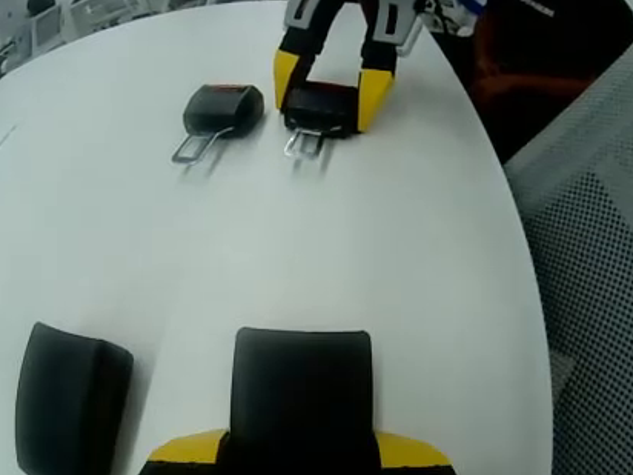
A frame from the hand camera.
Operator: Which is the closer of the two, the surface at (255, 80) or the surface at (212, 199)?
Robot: surface at (212, 199)
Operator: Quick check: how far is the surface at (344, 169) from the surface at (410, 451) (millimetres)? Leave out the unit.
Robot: 165
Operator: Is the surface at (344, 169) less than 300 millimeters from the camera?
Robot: yes
